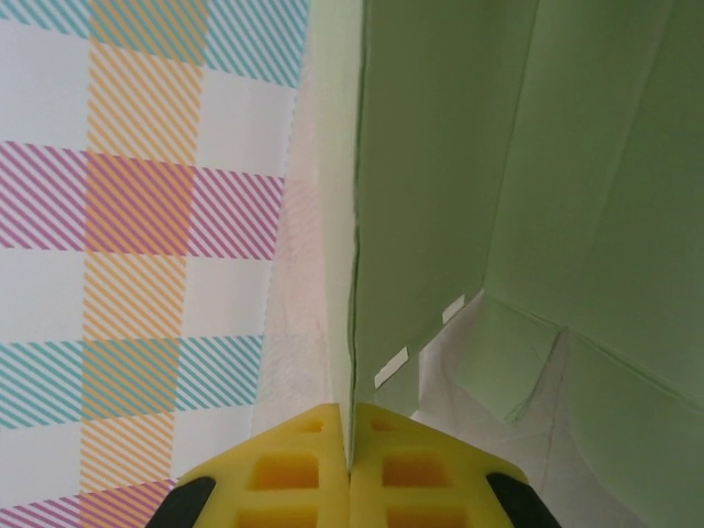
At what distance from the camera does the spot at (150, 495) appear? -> 48.0 centimeters.
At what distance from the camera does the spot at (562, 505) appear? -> 14.8 centimeters.
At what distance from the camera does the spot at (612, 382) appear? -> 13.5 centimeters.
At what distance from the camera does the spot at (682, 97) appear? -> 12.1 centimeters.
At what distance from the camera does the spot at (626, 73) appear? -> 13.5 centimeters.
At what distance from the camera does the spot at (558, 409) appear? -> 15.1 centimeters.
